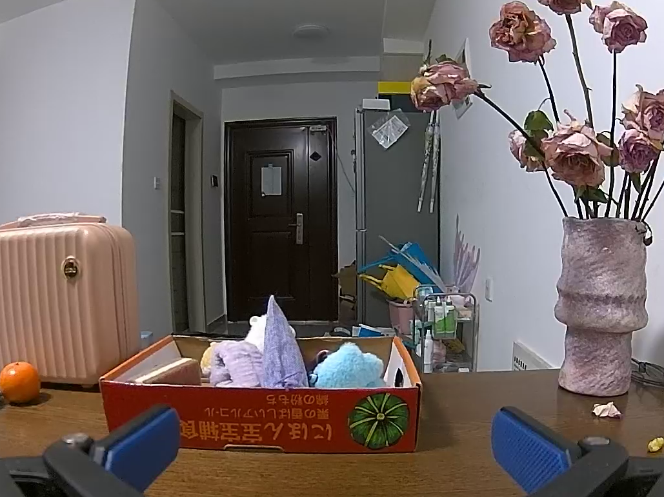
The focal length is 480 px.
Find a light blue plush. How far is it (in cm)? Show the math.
Position in the image: (344, 368)
Opposite edges: (317, 365), (382, 364)
Size in pixels = √((382 - 317)² + (365 - 364)²) = 65 px
True size ≈ 7.1 cm
Distance = focal length · true size / size in pixels = 480 · 7.1 / 65 = 52.4 cm
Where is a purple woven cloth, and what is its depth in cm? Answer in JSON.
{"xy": [284, 362], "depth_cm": 48.3}
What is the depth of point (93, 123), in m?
2.60
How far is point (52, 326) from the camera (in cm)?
59.1
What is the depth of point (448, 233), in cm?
277.8
